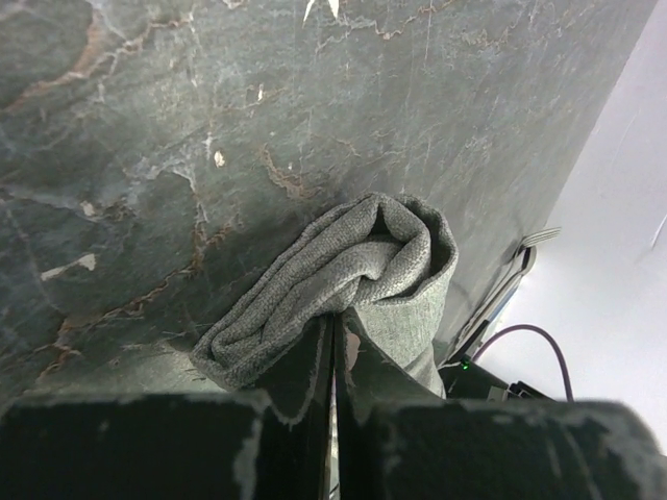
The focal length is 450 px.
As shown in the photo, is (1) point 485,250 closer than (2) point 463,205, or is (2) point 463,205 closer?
(2) point 463,205

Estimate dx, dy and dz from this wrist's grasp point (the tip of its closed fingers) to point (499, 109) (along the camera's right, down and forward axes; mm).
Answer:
(84, -89, 75)

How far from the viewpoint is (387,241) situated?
0.139 m

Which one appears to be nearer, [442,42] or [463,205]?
[442,42]

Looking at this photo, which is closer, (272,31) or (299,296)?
(272,31)

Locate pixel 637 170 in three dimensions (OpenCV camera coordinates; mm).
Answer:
(406, -107, 593)

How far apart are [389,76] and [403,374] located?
8.5 cm

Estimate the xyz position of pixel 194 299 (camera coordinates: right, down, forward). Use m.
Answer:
(-0.033, 0.012, 0.107)

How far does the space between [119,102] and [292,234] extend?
6.4cm

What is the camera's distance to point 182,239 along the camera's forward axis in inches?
3.73

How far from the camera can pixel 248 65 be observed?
0.087 metres

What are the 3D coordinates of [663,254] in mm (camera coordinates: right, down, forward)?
(457, 7, 613)

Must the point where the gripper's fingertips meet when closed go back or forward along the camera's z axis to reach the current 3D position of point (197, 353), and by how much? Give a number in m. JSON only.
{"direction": "back", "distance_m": 0.033}

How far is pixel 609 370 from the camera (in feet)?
2.365

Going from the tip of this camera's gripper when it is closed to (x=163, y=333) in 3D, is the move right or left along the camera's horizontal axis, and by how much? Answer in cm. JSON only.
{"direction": "left", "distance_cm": 3.9}

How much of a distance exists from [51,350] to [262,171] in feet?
0.181

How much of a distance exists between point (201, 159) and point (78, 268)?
0.030 metres

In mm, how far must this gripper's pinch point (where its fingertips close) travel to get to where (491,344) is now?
697

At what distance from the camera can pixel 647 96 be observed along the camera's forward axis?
0.555m

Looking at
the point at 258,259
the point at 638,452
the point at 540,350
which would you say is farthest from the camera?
the point at 540,350

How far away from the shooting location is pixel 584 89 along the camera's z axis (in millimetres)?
389

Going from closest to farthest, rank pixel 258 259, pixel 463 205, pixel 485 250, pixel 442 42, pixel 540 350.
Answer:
pixel 258 259, pixel 442 42, pixel 463 205, pixel 485 250, pixel 540 350

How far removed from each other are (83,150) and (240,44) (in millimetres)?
34

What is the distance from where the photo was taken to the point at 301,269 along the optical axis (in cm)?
12.7

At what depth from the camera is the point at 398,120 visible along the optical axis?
0.145 metres

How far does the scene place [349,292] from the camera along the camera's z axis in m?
0.126
